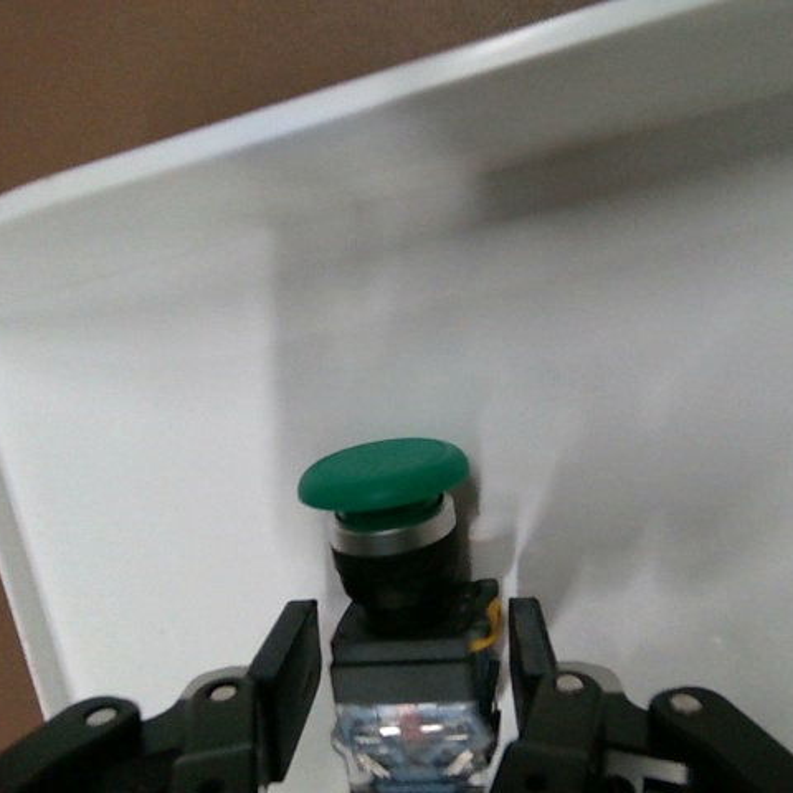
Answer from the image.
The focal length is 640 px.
Measured sideways from the fingers, the position of the green-capped button seen at (390, 526) is 3 mm to the left.
In the wrist view, the vertical jog that puts the tool tip in line with the green-capped button seen at (390, 526) is 34 mm up.
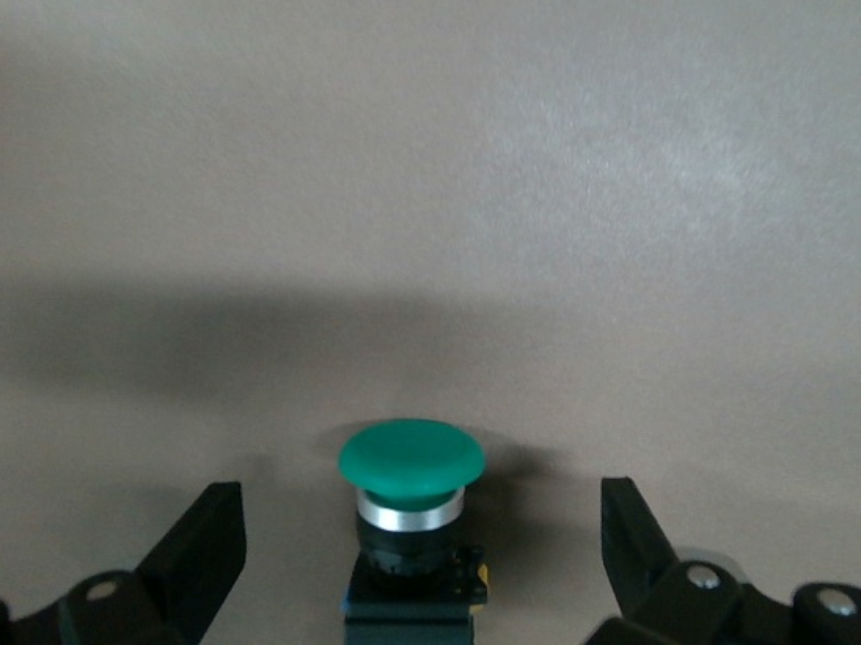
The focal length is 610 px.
Measured sideways from the fingers, the position of the button seen at (412, 465) is 2 mm to the left.
In the wrist view, the vertical jog that puts the tool tip in line with the button seen at (412, 465) is 12 mm up.
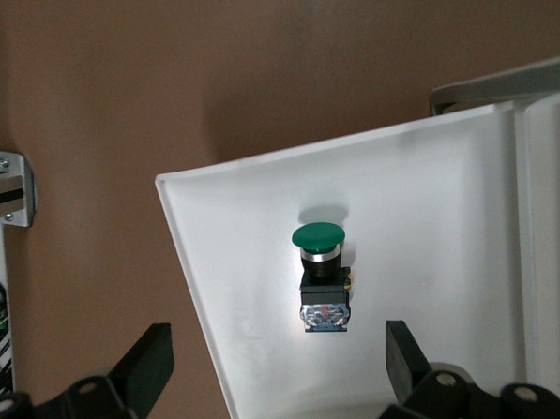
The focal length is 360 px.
Measured sideways from the fingers, the position of the button seen at (323, 284) is 27 mm to the right.
